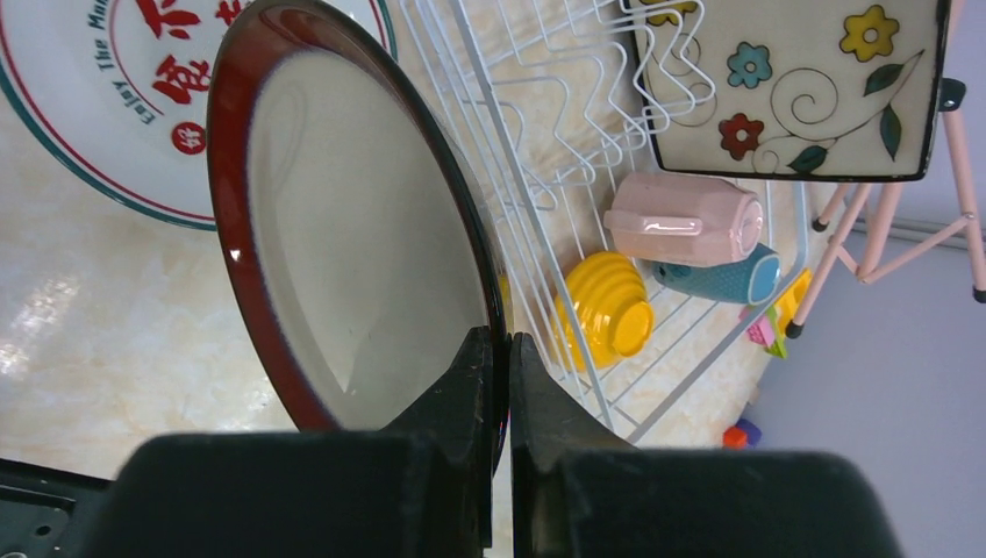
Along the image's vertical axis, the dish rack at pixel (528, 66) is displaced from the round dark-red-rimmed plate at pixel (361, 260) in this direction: up.
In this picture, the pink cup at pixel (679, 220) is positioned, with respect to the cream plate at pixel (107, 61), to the right.
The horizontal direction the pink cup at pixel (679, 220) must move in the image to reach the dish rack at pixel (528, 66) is left.
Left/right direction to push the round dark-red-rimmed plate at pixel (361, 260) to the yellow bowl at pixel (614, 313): right.
